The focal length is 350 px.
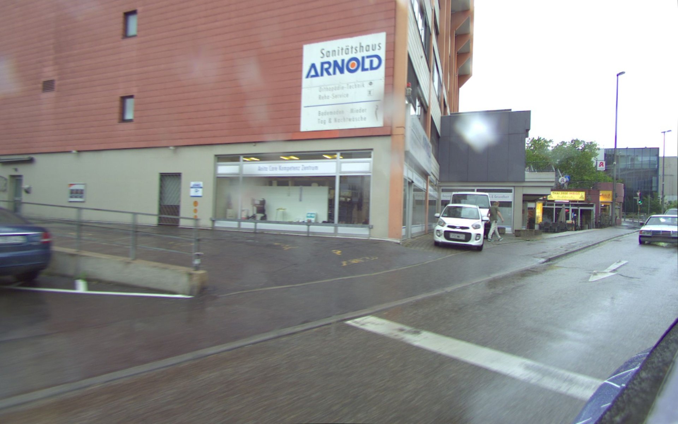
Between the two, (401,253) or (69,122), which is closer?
(401,253)

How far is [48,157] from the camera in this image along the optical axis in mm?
17783

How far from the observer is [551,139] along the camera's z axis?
6964 cm

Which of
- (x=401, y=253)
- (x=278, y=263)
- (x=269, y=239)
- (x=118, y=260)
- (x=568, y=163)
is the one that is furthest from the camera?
(x=568, y=163)

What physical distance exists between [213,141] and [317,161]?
4.56 meters

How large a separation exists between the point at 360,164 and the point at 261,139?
3.94m

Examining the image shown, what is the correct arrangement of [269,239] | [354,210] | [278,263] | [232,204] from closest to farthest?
1. [278,263]
2. [269,239]
3. [232,204]
4. [354,210]

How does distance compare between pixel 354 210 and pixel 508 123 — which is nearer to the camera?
pixel 354 210

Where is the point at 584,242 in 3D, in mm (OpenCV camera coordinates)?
(10752, 1431, 15093)

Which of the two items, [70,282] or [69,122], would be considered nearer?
[70,282]

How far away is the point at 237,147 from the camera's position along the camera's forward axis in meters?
13.5

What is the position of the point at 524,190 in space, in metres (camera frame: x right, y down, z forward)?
(12.59, -1.07, 23.18)

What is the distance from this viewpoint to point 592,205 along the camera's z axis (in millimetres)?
32258

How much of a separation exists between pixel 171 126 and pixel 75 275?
920cm

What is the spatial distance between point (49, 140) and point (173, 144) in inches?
323

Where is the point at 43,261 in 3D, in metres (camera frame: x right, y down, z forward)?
(-5.04, 0.89, 6.07)

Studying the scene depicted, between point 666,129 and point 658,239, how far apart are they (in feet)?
164

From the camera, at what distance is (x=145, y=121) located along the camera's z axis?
15244 mm

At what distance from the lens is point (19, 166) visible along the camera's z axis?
1863 cm

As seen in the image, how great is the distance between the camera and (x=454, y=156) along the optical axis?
2452cm

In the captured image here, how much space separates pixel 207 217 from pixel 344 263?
784 cm

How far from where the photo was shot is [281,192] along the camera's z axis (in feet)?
45.5

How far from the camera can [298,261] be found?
820 cm
